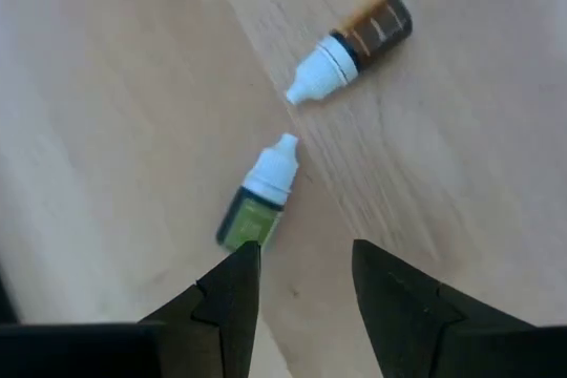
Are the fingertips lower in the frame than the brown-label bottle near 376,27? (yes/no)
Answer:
yes
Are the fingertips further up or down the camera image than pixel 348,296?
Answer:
up
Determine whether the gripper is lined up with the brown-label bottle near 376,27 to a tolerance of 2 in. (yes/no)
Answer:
no
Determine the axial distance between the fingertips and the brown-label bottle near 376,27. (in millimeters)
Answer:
30 mm
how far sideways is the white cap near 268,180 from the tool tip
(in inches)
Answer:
left 0.5 in
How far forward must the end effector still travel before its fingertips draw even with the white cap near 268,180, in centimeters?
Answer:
2.2 cm
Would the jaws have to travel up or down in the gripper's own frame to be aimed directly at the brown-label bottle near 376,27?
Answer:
up
